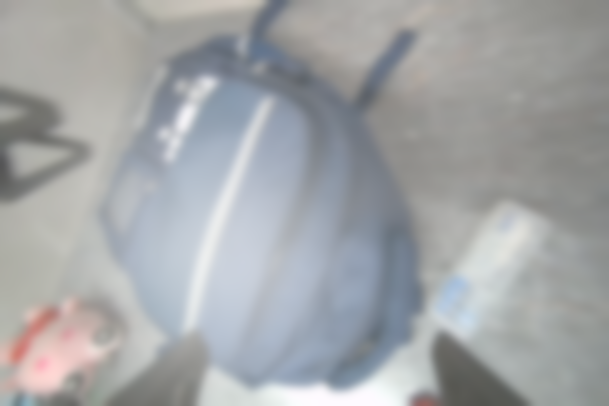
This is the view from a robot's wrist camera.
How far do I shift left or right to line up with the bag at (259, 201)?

0.047 m left

